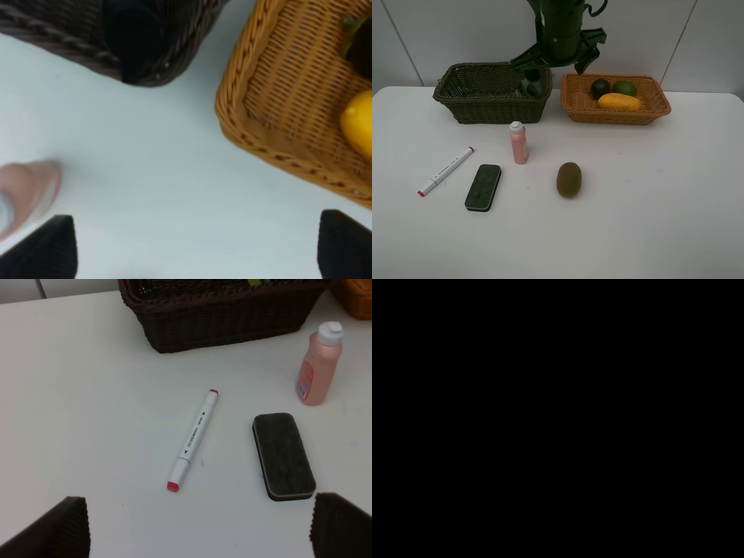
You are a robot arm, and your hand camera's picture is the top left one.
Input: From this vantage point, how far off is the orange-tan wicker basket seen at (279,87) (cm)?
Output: 32.5
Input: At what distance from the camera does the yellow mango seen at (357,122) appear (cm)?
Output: 28.8
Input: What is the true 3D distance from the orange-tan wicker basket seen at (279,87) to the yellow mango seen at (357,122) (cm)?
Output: 7.3
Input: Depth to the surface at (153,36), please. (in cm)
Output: 18.5
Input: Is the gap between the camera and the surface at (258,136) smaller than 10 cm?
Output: no
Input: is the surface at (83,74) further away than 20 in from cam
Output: no
